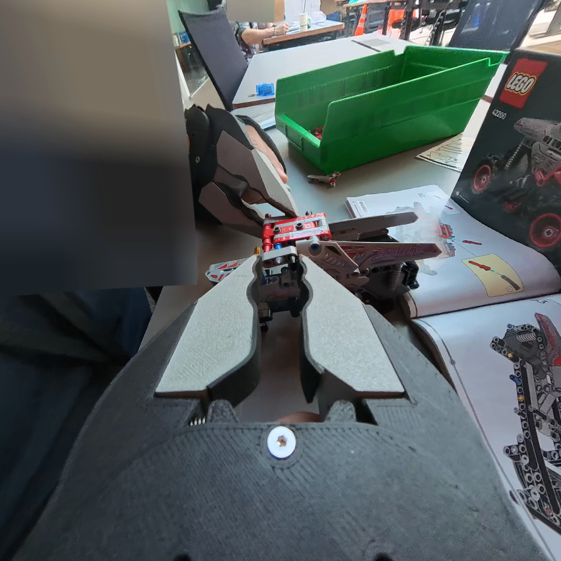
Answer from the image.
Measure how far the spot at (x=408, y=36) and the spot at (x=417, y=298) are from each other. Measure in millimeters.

5072

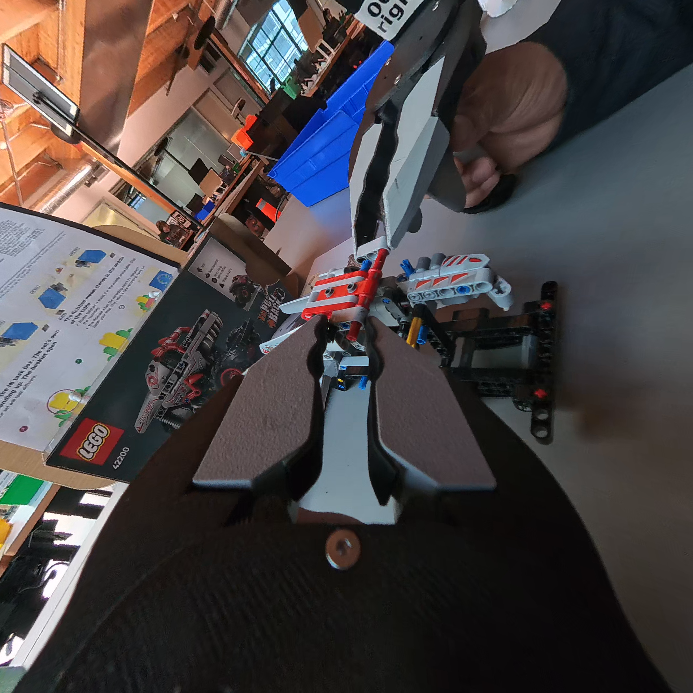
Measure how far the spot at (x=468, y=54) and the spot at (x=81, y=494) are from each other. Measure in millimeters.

1935

